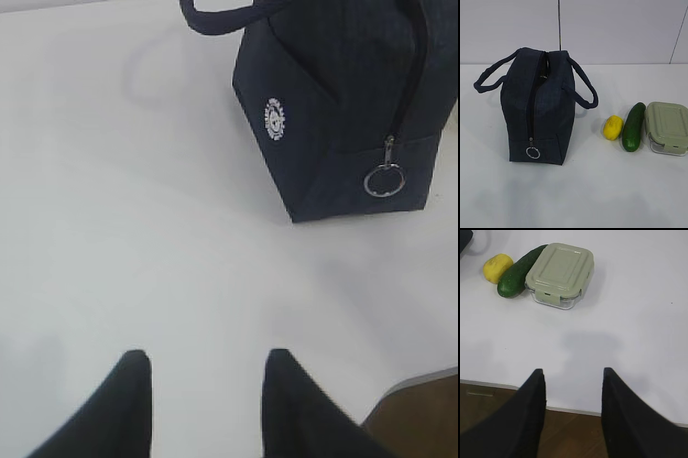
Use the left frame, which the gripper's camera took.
[request] What's the spacing between the jaw tips and the small round white logo near <273, 120>, in metres? No need to be exact.
[reply] 0.32
[request] Does the extended centerline of the gripper come within 0.04 m of the lunch bag near <340, 99>? Write 1 for yes and 0 for no.
[reply] 0
[request] how far forward along the approach axis is the lunch bag near <340, 99> relative to the finger tips
Measure in metres. No need to be exact.
[reply] 0.26
